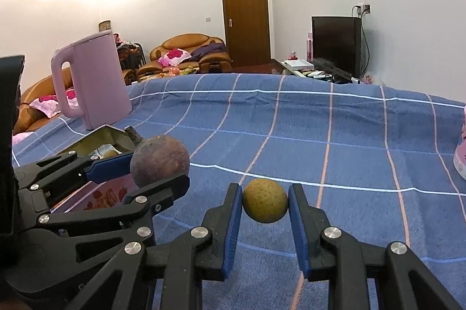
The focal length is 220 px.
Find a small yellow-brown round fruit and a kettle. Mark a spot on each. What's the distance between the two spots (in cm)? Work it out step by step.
Small yellow-brown round fruit: at (265, 200), depth ≈ 11.2 cm
Kettle: at (92, 84), depth ≈ 37.5 cm
Offset across the image ≈ 40.3 cm
Depth offset = 37.5 - 11.2 = 26.3 cm
Distance = √(offset across the image² + depth offset²) = √(40.3² + 26.3²) = 48.1 cm
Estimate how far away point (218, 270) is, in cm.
6.2
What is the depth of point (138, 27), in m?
3.479
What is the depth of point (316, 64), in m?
2.010
